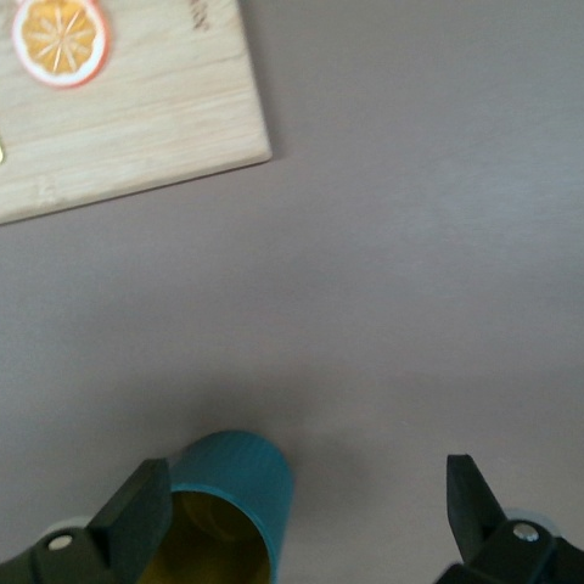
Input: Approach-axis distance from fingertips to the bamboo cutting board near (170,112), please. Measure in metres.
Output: 0.145
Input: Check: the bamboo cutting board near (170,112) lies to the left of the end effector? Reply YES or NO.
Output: YES
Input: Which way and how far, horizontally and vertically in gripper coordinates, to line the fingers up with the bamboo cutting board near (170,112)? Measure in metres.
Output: left by 0.092; up by 0.156
